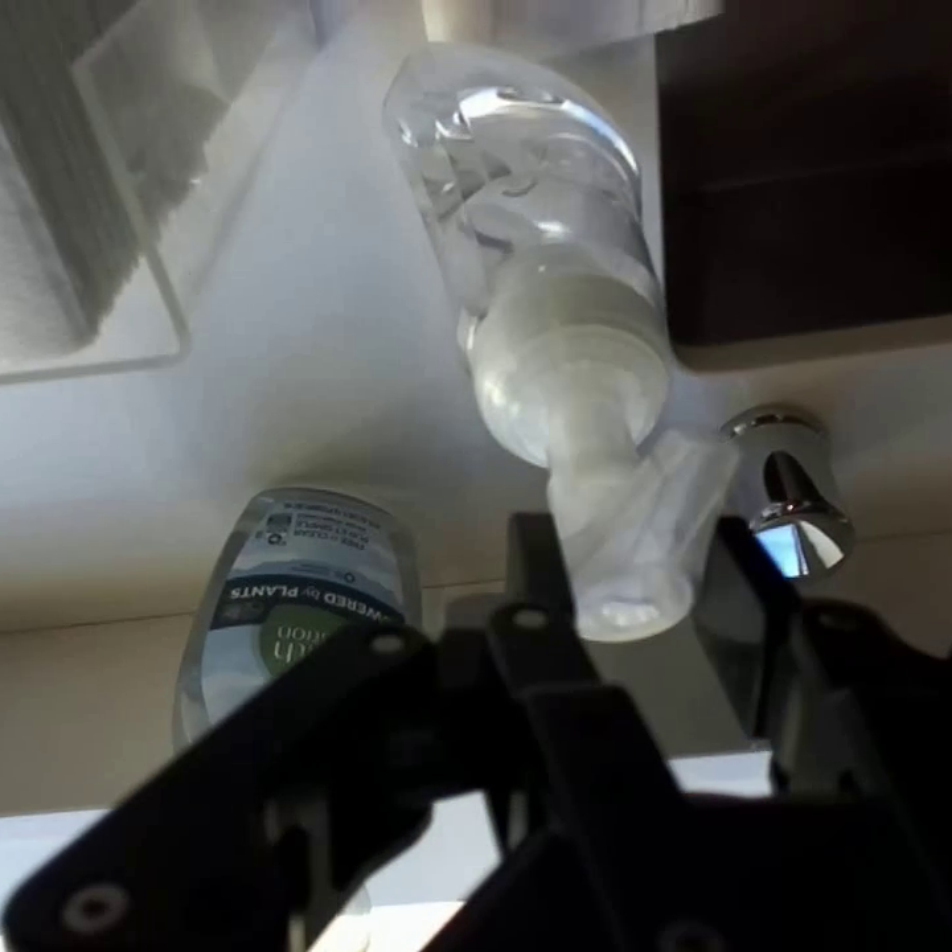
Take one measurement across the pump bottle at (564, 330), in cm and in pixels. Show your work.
Actual size ≈ 4.5 cm
Opposite edges: (468, 366), (663, 295)
Size in the image = √((663 - 468)² + (366 - 295)²) = 208 px
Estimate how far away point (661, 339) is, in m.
0.20
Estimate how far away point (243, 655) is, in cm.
34.2
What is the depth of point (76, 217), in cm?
15.2
